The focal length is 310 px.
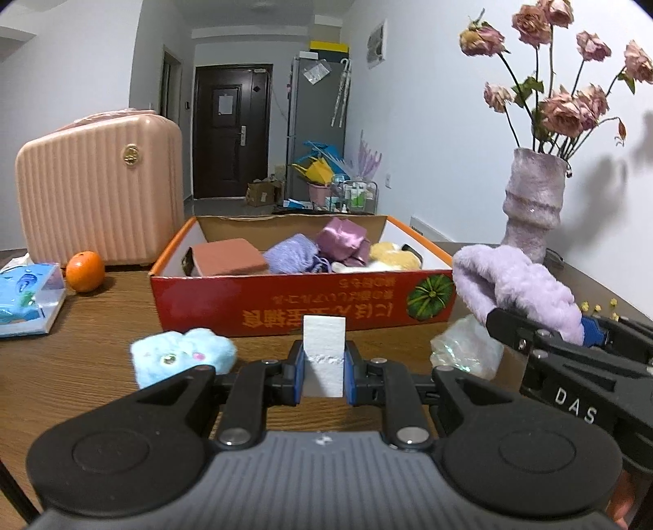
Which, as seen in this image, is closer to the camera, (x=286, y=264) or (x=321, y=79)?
(x=286, y=264)

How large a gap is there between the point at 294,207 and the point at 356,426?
269.0cm

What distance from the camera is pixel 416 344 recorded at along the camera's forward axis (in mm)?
300

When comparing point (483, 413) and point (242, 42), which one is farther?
point (242, 42)

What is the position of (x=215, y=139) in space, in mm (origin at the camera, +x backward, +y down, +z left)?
(-4033, -1985, 1632)

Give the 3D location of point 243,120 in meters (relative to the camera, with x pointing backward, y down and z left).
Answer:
(-4.003, -2.262, 1.205)

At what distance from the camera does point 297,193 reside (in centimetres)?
293.9

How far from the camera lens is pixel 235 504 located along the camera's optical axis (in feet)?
0.127

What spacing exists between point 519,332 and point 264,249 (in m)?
0.412

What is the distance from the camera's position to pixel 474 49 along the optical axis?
0.297m

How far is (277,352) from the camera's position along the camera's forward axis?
27.8 cm

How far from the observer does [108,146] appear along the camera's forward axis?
320 mm

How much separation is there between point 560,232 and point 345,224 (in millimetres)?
651

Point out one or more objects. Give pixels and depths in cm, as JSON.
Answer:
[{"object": "box", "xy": [302, 294], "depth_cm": 28.2}]

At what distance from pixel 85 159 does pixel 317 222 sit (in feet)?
1.259

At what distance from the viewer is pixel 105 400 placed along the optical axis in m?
0.189

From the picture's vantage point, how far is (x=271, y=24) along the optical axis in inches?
123.16

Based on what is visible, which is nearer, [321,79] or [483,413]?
[483,413]
